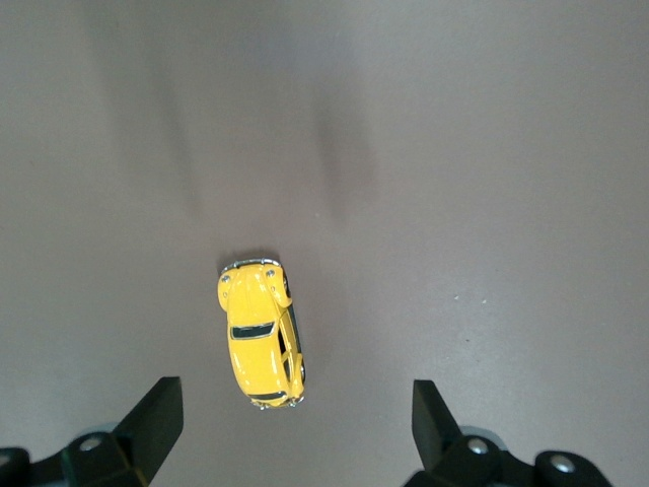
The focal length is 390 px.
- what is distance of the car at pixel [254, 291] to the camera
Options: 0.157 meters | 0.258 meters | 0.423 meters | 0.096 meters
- 0.258 meters
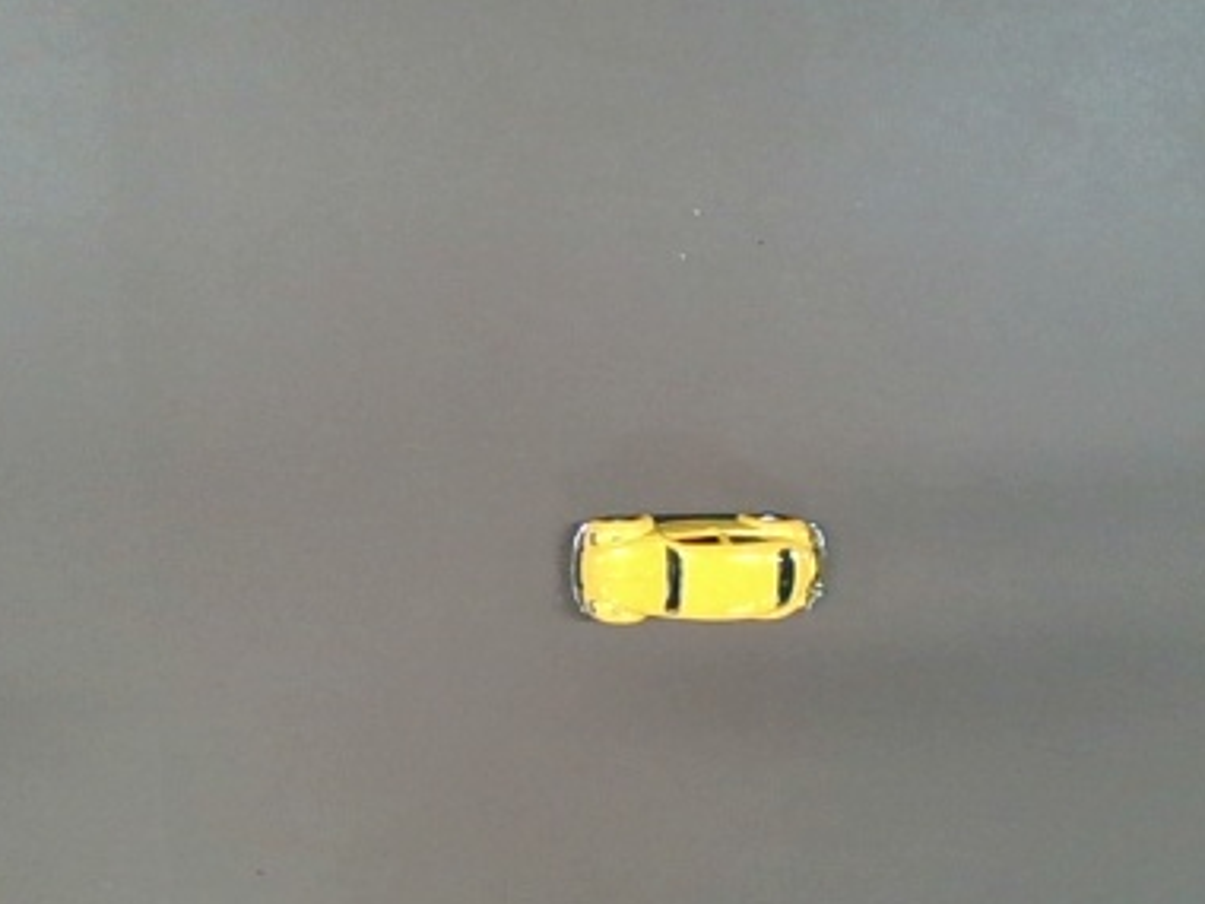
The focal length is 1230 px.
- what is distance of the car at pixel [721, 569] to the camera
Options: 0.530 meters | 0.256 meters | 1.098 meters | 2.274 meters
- 0.530 meters
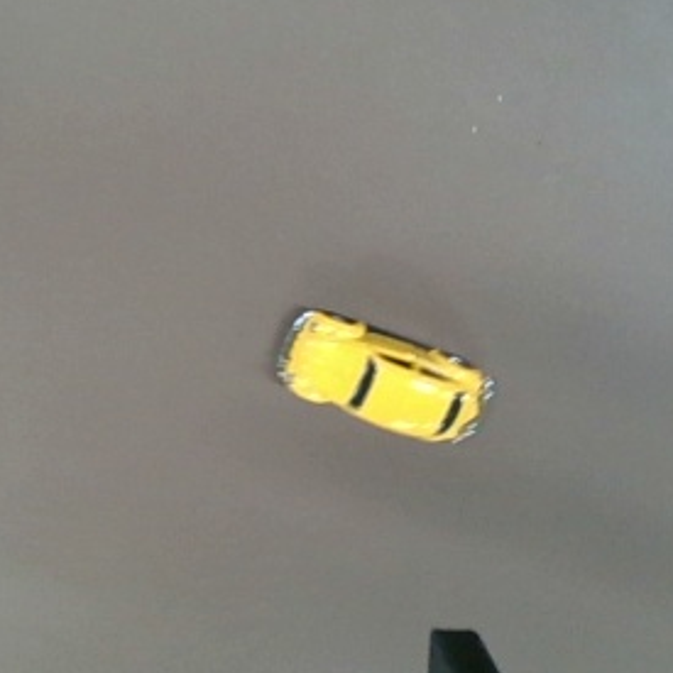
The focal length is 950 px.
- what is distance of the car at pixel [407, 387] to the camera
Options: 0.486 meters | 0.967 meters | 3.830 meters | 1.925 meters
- 0.486 meters
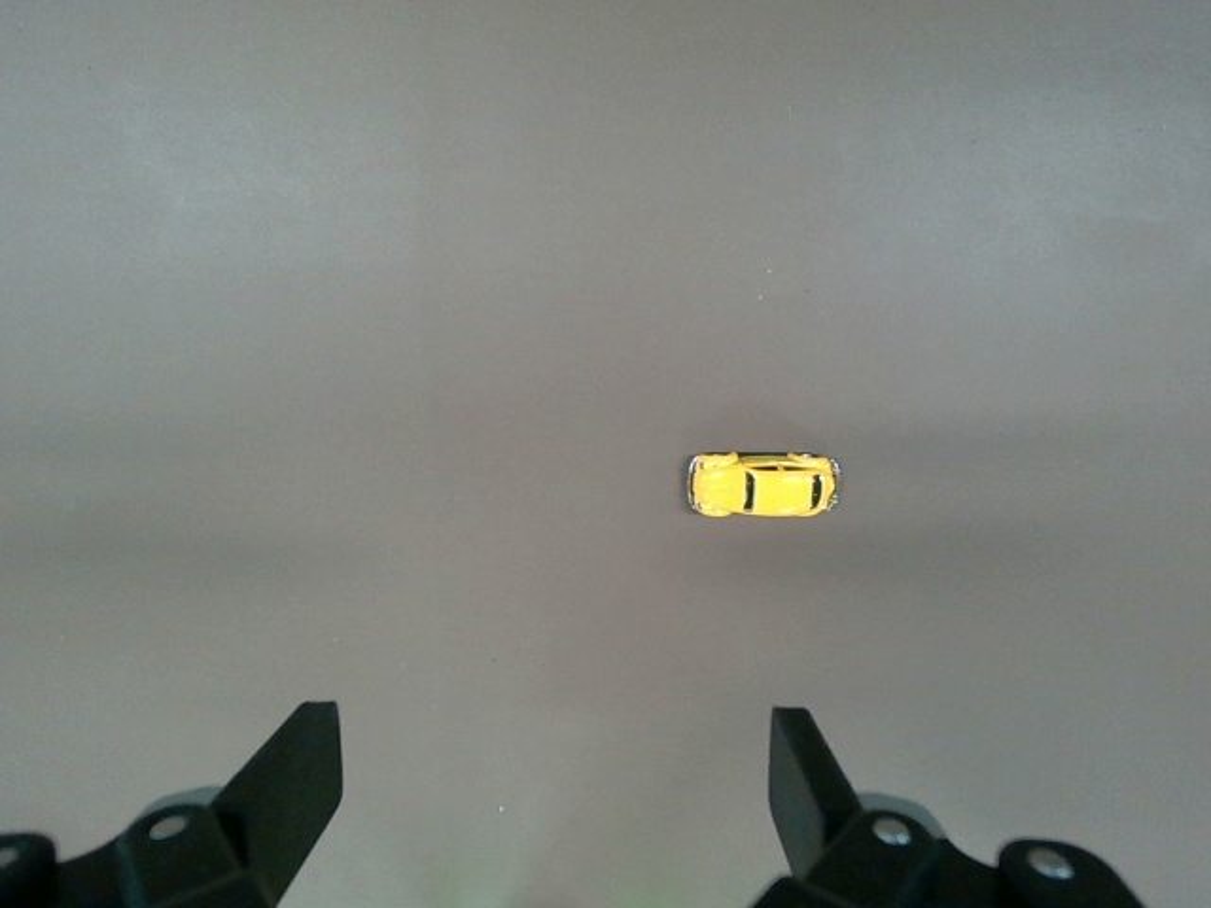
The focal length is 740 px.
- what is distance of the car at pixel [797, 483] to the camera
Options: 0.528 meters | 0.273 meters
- 0.528 meters
